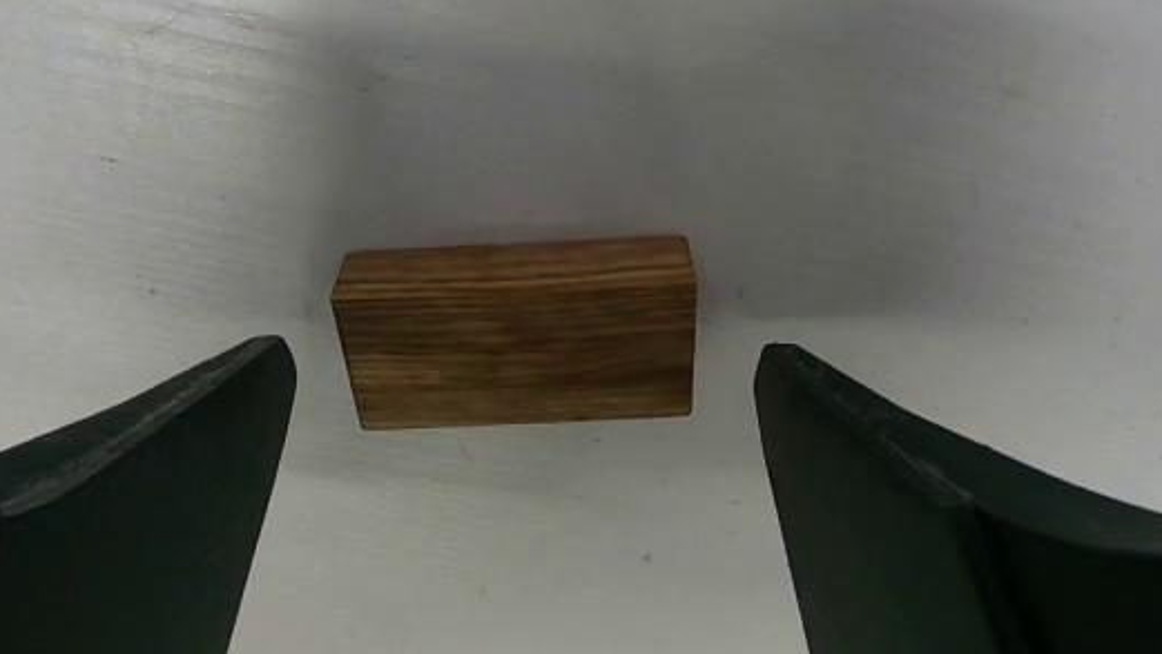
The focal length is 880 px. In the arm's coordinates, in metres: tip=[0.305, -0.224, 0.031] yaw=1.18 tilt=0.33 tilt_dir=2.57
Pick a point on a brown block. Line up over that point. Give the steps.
Brown block: at (547, 329)
Where the gripper would land: (523, 359)
Gap right in the picture ≈ 0.003 m
Gap up in the picture ≈ 0.008 m
Picture right, in the arm's axes = (cos(yaw), sin(yaw)) = (cos(1.18), sin(1.18)) = (0.381, 0.925)
Picture up, in the arm's axes = (-sin(yaw), cos(yaw)) = (-0.925, 0.381)
Move = gap right × picture right + gap up × picture up = 0.003 × (0.381, 0.925) + 0.008 × (-0.925, 0.381) = (-0.006, 0.006) m
Goal = tip + move = (0.305, -0.224) + (-0.006, 0.006) = (0.299, -0.218) m
Length of the move = √((-0.006)² + 0.006²) = 0.008 m
Lined up to begin with (within 0.02 m)? 0.008 < 0.02, so yes
